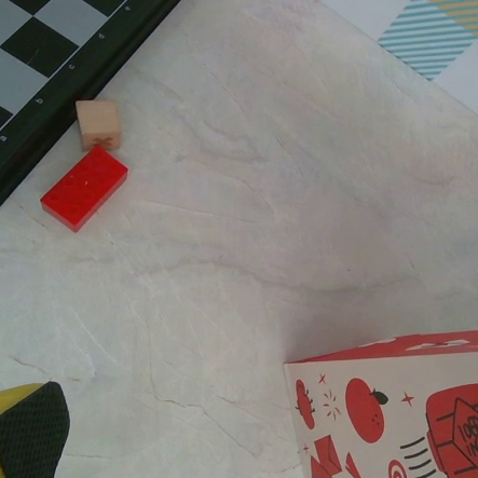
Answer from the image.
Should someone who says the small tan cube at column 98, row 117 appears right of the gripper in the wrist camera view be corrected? yes
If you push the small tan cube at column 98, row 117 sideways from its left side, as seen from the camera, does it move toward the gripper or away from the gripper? toward the gripper
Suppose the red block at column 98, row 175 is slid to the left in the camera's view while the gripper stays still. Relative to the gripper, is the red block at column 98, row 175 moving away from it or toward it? away from it
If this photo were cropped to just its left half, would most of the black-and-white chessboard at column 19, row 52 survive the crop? yes
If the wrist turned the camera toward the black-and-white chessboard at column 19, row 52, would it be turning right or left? left
